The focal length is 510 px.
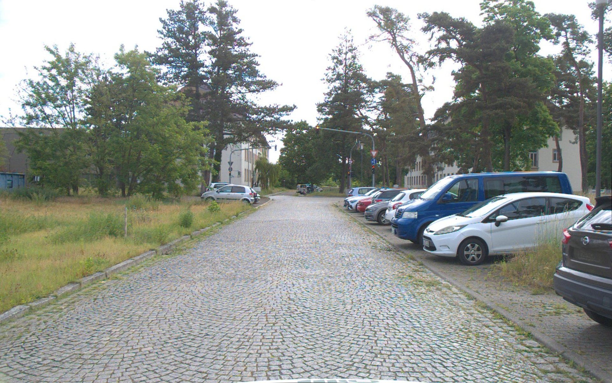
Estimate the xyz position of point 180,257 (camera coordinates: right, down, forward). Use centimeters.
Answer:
(-294, 149, 1165)

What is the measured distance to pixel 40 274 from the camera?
8.00 metres

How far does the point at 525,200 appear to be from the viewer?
40.2ft

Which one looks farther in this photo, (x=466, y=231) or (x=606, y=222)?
(x=466, y=231)

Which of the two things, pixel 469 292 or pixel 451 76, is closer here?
pixel 469 292

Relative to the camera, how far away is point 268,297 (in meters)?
7.18

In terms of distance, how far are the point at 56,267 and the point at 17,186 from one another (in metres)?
28.1

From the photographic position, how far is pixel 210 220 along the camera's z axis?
790 inches

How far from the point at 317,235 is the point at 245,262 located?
592 cm

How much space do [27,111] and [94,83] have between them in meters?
5.42

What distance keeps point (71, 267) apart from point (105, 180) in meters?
25.9

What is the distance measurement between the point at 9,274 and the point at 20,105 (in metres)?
30.8

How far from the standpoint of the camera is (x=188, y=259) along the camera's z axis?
36.8 feet

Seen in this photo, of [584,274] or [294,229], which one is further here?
[294,229]

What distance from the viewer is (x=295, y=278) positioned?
28.6ft

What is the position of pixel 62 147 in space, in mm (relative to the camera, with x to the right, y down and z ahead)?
(-15657, -2462, 32465)

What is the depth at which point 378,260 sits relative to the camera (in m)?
11.3

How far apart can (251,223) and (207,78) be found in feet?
115

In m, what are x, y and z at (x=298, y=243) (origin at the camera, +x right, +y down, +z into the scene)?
(-0.34, 1.43, 14.10)

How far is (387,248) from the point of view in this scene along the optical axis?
1405 cm

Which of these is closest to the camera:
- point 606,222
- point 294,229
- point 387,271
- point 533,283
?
point 606,222

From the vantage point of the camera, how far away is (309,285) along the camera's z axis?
807cm

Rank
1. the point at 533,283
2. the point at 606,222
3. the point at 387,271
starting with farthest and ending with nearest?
1. the point at 387,271
2. the point at 533,283
3. the point at 606,222
